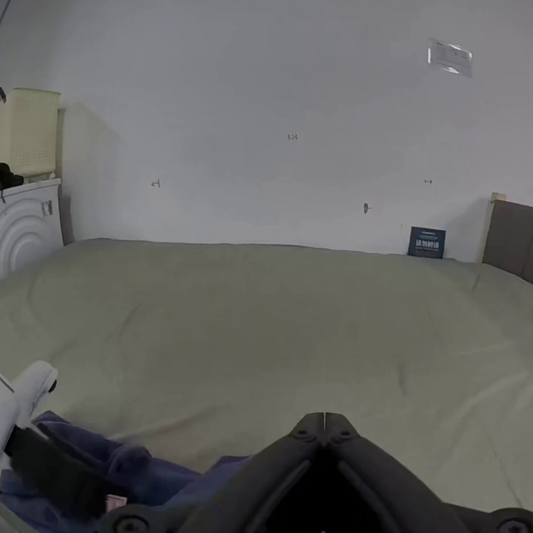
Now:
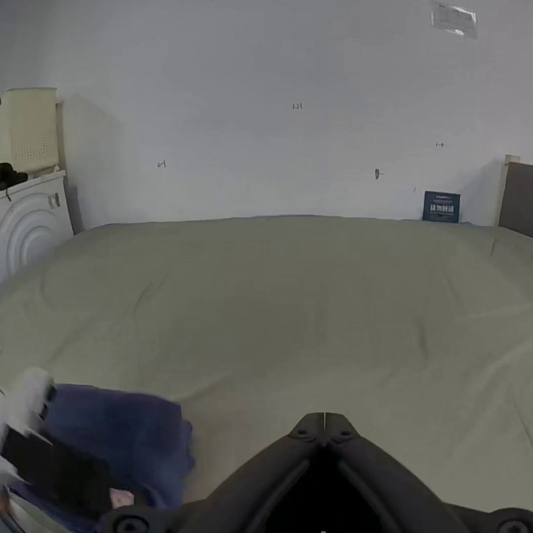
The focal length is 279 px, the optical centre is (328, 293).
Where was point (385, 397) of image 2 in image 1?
[363, 431]
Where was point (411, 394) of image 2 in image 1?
[389, 428]
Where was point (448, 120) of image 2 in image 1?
[437, 158]
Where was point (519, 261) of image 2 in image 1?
[500, 298]
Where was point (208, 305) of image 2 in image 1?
[195, 331]
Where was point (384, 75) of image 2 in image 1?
[378, 111]
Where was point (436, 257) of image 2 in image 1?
[419, 294]
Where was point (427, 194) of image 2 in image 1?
[413, 230]
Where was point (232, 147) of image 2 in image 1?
[226, 172]
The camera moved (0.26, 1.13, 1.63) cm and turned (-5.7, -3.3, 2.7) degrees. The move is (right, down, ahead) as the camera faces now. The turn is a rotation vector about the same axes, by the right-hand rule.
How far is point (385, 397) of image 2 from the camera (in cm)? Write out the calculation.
Same point in image 1: (363, 431)
Lens distortion: too large to triangulate
Estimated depth ~ 31.4 cm
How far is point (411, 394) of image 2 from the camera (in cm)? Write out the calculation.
Same point in image 1: (389, 428)
Lens distortion: too large to triangulate
Estimated depth ~ 31.7 cm
